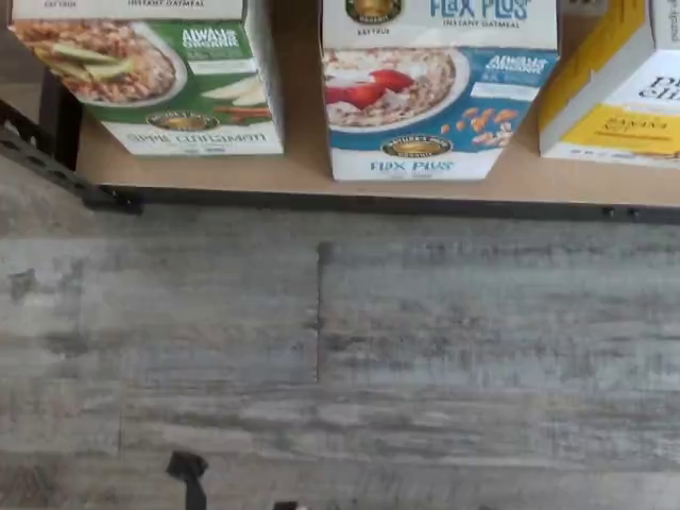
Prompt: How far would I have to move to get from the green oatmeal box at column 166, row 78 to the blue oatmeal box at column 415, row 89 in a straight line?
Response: approx. 15.0 cm

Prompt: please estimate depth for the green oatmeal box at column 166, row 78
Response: approx. 38.8 cm

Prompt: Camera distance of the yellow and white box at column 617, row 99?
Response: approx. 40.0 cm

